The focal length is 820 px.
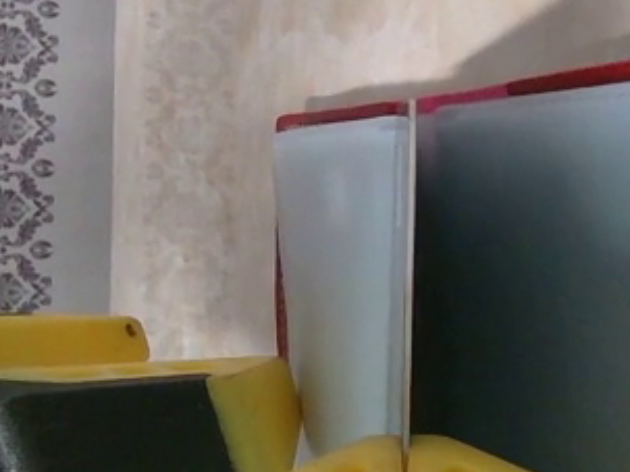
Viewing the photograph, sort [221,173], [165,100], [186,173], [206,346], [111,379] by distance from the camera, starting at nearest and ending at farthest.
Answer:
[111,379] → [221,173] → [206,346] → [186,173] → [165,100]

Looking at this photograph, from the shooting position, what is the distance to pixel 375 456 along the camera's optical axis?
3.39 inches

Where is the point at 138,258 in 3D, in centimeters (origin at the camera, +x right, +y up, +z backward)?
(-9.5, -1.2, -46.1)

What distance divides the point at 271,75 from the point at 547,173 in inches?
5.93

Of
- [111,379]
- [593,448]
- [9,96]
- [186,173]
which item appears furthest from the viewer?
[9,96]

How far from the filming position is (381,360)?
13.0 centimetres

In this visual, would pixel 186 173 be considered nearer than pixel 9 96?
Yes

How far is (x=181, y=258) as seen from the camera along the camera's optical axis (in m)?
0.353

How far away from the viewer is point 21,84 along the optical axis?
61.3cm

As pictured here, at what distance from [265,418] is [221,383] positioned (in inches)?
0.53

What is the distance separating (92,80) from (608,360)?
590 millimetres

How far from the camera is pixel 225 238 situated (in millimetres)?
286

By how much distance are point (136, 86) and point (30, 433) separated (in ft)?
1.206

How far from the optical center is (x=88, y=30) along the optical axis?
62.8 cm

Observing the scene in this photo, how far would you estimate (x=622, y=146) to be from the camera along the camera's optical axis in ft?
0.272

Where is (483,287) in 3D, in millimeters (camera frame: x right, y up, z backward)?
(24, -7, -114)

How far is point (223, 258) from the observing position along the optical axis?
0.285 m

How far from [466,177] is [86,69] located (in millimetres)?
558

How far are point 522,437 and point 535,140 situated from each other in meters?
0.039

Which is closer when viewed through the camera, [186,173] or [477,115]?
[477,115]

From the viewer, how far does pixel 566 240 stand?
95 mm

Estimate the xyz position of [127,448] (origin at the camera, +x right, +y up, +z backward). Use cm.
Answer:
(-3.0, -3.5, -14.1)
